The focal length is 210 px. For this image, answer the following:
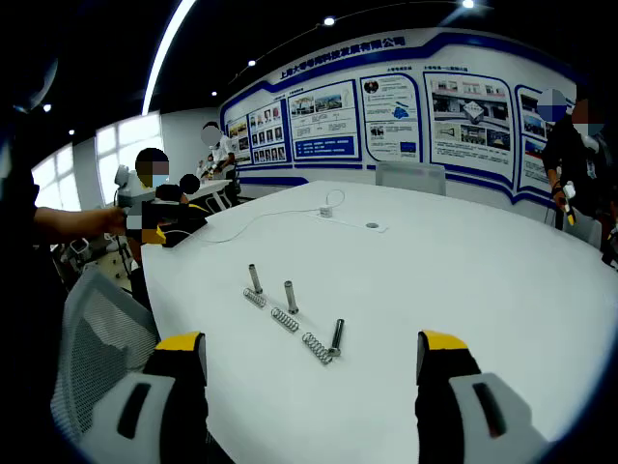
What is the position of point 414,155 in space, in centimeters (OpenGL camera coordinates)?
(108.1, 90.0, -183.6)

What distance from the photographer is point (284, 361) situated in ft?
0.752

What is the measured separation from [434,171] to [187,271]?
4.087 feet

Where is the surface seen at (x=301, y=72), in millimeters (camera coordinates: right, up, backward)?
(-156, 2422, -2205)

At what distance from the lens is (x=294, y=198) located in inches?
38.75

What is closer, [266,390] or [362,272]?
[266,390]

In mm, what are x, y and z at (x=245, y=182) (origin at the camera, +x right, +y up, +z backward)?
(-1505, 1305, -4307)

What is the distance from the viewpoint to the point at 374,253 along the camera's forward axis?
0.452 m

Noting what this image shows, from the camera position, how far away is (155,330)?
0.993 ft

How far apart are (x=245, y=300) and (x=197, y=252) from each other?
0.999 ft

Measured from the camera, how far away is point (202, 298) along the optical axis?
35.3cm

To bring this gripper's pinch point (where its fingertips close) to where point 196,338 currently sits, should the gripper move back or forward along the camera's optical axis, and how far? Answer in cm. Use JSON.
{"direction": "back", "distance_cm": 3.6}

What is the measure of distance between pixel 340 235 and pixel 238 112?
4326 millimetres

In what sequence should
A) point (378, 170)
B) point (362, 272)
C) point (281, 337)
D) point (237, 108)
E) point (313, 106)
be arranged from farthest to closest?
1. point (237, 108)
2. point (313, 106)
3. point (378, 170)
4. point (362, 272)
5. point (281, 337)

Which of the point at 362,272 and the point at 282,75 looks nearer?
the point at 362,272

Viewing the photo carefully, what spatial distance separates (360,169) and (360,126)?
549 mm

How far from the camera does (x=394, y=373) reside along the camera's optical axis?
0.631 ft

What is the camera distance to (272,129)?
3.067m

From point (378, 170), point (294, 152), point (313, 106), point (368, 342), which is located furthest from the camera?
point (294, 152)

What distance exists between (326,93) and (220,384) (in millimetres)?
2883

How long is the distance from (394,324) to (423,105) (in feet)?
7.171

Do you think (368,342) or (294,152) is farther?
(294,152)

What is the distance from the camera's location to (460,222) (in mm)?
571

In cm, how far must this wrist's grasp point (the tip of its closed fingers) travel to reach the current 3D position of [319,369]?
13.1

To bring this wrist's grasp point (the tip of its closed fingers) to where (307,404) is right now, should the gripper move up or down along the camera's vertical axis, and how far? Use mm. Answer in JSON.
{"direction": "down", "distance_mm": 118}

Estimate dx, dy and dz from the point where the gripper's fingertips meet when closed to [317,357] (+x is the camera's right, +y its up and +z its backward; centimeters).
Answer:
(0.2, -8.8, -10.6)

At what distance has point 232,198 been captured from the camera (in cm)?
268.1
